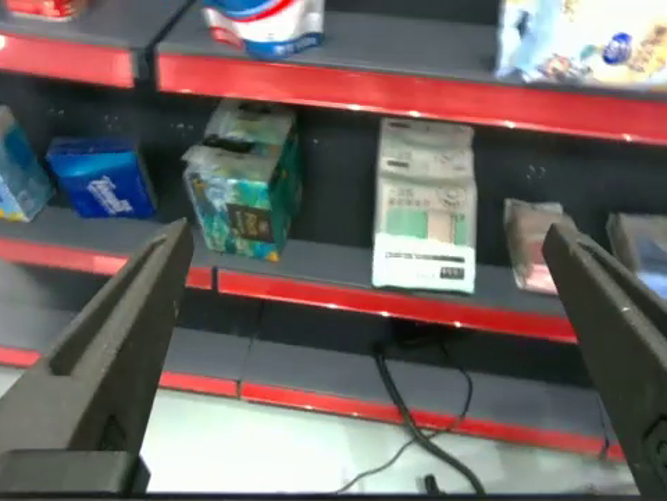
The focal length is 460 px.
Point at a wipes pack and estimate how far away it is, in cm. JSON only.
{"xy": [271, 27], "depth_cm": 48.2}
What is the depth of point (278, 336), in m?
1.163
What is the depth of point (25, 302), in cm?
142.8
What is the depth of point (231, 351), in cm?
114.2
